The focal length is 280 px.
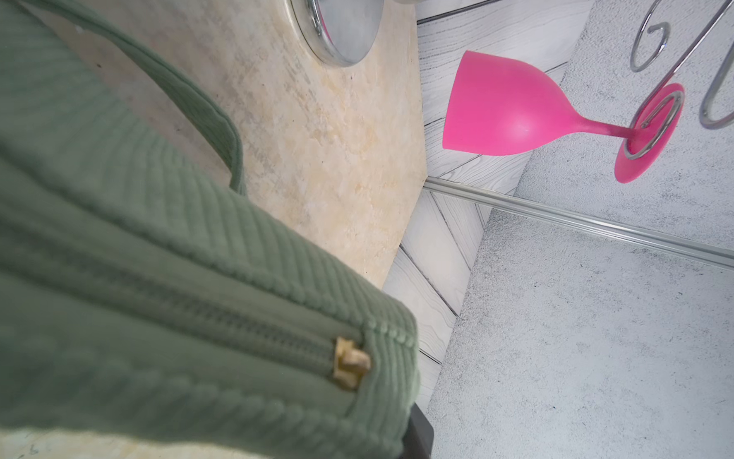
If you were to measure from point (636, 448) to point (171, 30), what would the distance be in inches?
37.13

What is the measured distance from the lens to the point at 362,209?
49.5 cm

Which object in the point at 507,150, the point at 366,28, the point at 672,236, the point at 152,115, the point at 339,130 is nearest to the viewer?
the point at 152,115

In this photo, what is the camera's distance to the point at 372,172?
491 millimetres

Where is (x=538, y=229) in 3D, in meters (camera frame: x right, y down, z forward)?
(0.466, 0.001, 0.759)

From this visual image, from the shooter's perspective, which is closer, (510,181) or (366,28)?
(366,28)

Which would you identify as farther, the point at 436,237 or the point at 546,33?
the point at 436,237

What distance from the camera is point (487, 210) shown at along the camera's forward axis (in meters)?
0.782

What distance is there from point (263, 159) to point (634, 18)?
541mm

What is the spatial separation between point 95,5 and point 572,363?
0.876 m

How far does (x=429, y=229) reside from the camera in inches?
30.88

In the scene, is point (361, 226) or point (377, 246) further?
point (377, 246)

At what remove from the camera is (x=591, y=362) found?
0.628m

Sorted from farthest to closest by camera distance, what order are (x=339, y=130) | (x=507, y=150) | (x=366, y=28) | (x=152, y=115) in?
(x=339, y=130), (x=366, y=28), (x=507, y=150), (x=152, y=115)

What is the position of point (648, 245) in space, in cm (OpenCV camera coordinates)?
(69.7, 3.7, 68.9)

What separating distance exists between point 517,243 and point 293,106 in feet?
2.266

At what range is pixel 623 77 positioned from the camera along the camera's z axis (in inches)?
18.41

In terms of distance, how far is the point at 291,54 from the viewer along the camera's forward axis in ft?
0.856

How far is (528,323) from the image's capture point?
681 mm

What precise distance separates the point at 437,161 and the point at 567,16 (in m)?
0.370

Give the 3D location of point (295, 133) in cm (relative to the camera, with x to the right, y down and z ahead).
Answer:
(-7.4, -9.3, 29.3)

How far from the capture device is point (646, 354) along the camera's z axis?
61.5 centimetres

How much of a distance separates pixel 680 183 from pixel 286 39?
0.781m
